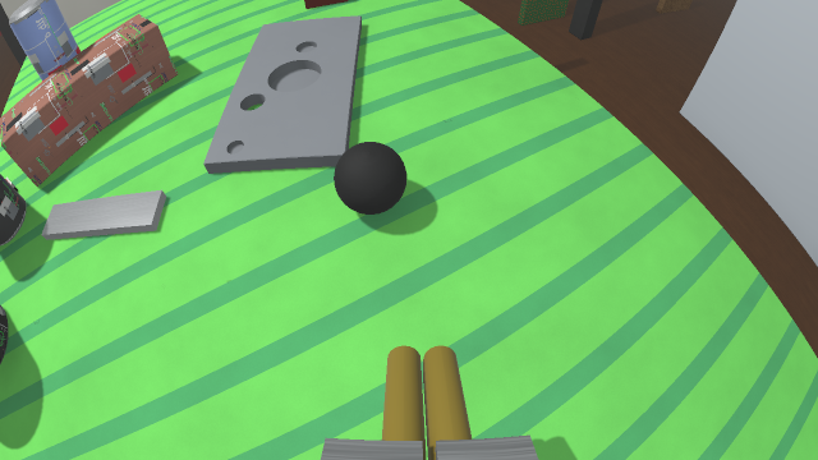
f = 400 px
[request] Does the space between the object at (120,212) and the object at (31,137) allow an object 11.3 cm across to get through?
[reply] no
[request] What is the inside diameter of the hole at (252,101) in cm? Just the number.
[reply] 2.1
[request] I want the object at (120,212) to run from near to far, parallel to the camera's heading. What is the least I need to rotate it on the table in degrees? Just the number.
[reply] 85
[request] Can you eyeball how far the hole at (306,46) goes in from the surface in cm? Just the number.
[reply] 0.5
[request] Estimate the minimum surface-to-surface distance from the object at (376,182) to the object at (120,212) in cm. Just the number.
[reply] 13.1
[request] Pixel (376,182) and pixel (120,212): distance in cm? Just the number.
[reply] 19.1
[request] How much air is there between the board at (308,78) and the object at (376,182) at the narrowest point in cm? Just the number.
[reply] 1.5
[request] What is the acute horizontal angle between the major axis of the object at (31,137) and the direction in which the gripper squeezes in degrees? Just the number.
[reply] 49
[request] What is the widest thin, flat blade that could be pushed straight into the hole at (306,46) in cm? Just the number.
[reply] 2.0
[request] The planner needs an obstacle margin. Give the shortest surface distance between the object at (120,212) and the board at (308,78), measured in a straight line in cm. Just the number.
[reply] 3.6
